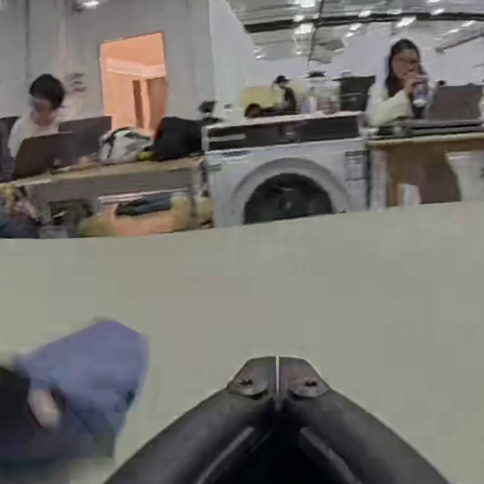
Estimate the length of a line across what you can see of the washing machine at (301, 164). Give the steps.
True span ≈ 60.7 cm
Opposite edges: (207, 176), (368, 157)
Span in the image = sqrt((368 - 207)^2 + (176 - 157)^2) = 162 px
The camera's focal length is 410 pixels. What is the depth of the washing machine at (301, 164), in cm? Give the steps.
Distance = focal length * true span / span in the image = 410 * 60.7 / 162 = 153.6 cm
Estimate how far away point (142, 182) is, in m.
1.549
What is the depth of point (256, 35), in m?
8.090
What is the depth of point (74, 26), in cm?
593.3
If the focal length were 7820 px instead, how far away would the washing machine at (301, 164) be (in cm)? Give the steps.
Distance = focal length * true span / span in the image = 7820 * 60.7 / 162 = 2930.1 cm
